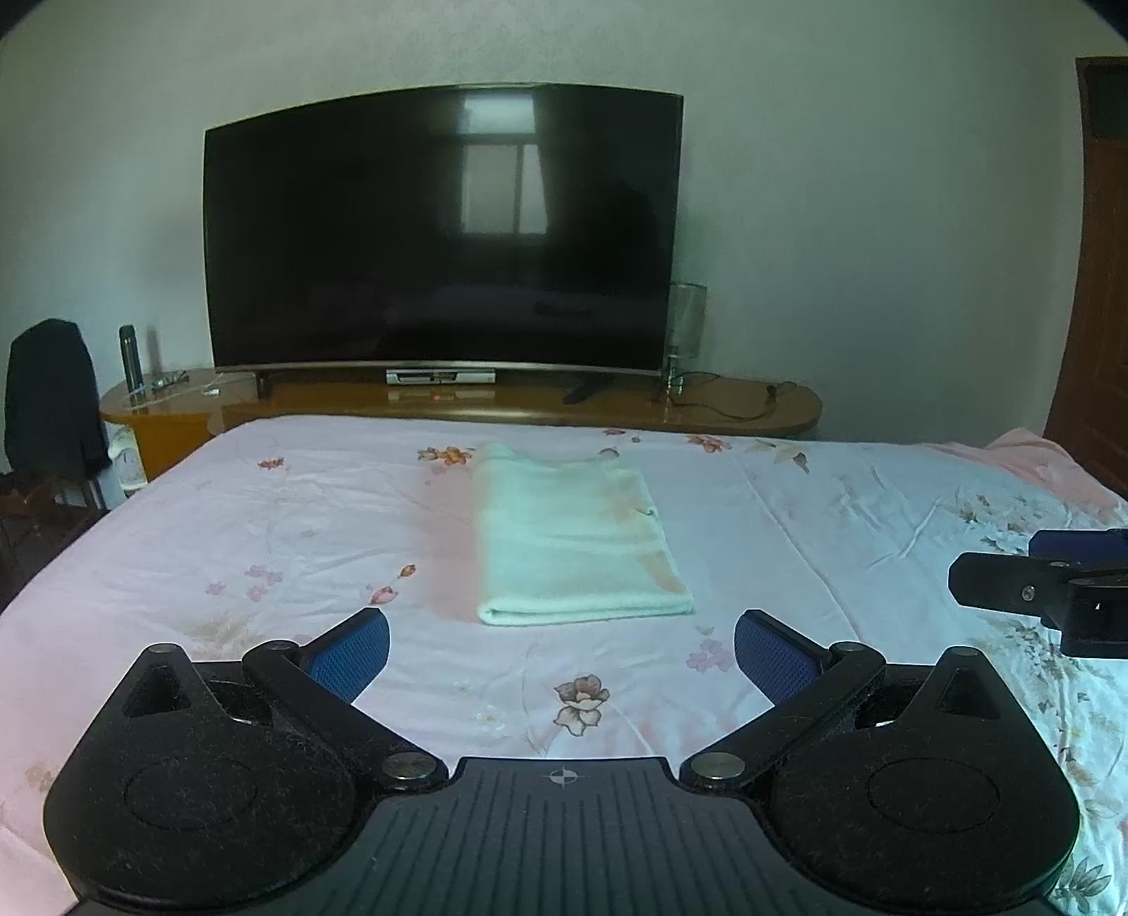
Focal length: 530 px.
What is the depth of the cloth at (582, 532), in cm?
50.7
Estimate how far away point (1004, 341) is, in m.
1.38
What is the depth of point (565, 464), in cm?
62.7
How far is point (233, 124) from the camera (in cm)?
89.3
